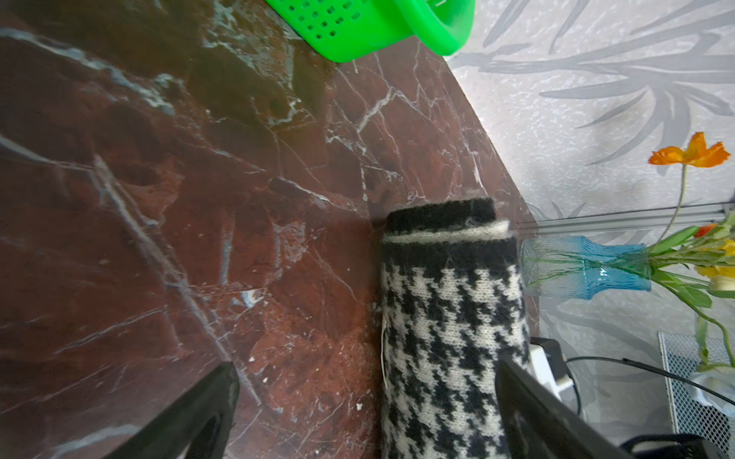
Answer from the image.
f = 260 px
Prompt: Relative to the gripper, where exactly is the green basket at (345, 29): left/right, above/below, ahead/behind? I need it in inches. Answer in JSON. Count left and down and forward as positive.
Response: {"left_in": 1, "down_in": -5, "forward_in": 6}

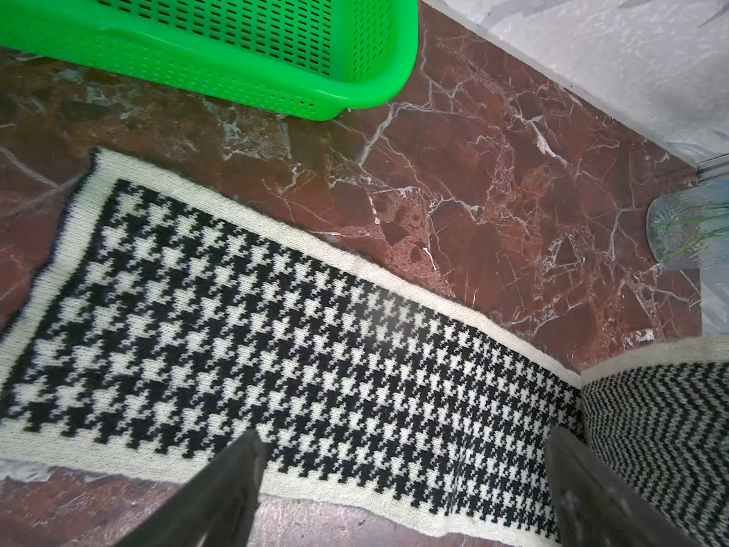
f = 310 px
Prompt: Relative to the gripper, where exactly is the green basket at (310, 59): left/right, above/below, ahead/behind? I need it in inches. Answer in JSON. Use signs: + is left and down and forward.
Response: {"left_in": 4, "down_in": -5, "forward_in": 11}

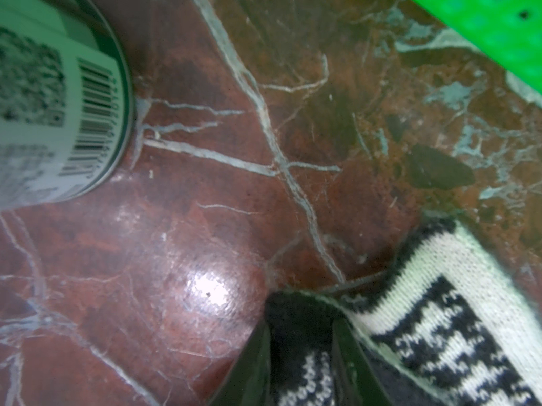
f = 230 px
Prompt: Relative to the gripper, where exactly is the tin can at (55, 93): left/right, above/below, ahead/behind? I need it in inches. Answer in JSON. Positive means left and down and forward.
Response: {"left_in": 2, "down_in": -3, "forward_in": 0}

